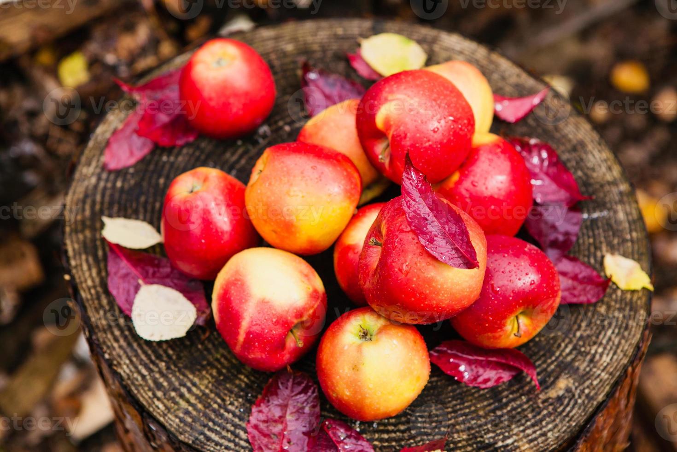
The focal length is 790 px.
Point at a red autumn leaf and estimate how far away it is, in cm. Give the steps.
Pixel: (436, 221)
Endpoints: (405, 160), (467, 267)
Size in pixels = √((467 − 405)² + (267 − 160)²) = 124 px
True size ≈ 6.5 cm
Depth = focal length × true size / size in pixels = 790 × 6.5 / 124 = 41.4 cm
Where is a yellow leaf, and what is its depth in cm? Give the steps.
Pixel: (392, 53)
Endpoints: (359, 49), (427, 57)
Size in pixels = √((427 − 359)² + (57 − 49)²) = 68 px
True size ≈ 5.1 cm
Depth = focal length × true size / size in pixels = 790 × 5.1 / 68 = 59.2 cm
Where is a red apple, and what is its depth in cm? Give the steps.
Pixel: (416, 271)
Endpoints: (363, 249), (476, 297)
Size in pixels = √((476 − 363)² + (297 − 249)²) = 123 px
True size ≈ 6.6 cm
Depth = focal length × true size / size in pixels = 790 × 6.6 / 123 = 42.4 cm
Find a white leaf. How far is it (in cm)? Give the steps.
Pixel: (162, 313)
Endpoints: (132, 307), (194, 320)
Size in pixels = √((194 − 132)² + (320 − 307)²) = 63 px
True size ≈ 3.9 cm
Depth = focal length × true size / size in pixels = 790 × 3.9 / 63 = 48.9 cm
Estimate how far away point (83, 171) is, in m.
0.55
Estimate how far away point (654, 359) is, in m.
0.73
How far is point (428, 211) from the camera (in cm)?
41.2
